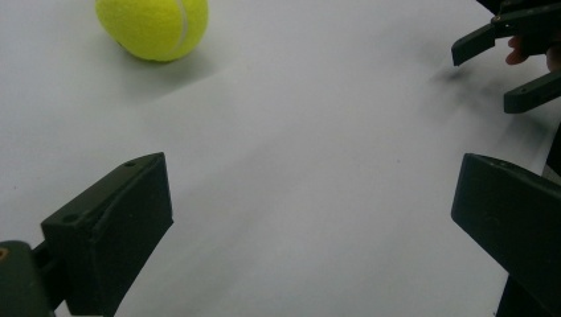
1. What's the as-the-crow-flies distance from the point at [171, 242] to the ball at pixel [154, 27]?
Best guess: 12.0 cm.
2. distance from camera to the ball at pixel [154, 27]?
Somewhere near 16.0 cm.
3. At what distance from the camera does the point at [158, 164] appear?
8.3 cm, roughly.
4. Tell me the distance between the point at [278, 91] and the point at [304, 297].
Estimated: 14.5 cm.
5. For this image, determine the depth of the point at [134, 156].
Somewhere near 16.7 cm.
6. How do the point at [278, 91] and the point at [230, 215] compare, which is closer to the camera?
The point at [230, 215] is closer to the camera.
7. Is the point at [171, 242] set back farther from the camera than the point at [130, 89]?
no
